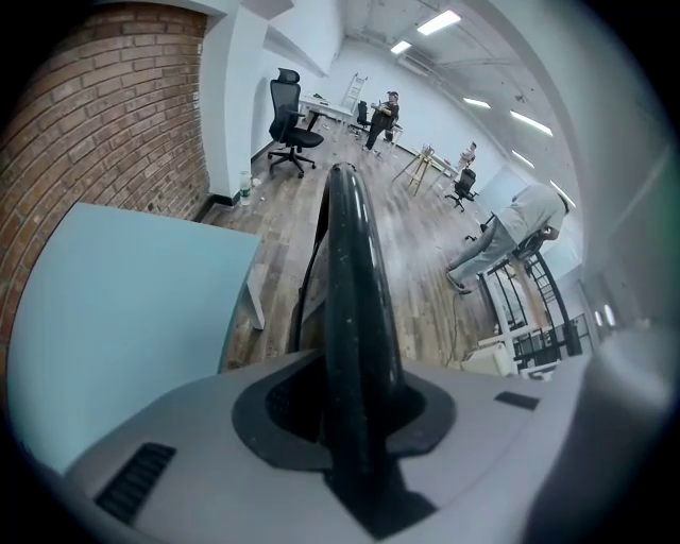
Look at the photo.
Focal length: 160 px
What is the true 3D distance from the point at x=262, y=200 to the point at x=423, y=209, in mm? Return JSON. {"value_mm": 2598}
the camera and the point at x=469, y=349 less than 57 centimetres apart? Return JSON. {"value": false}
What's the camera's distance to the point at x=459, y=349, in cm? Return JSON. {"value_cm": 130}
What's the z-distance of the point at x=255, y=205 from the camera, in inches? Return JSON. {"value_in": 53}
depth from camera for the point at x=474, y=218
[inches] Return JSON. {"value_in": 162}
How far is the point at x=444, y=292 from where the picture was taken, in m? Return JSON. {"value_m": 1.64}
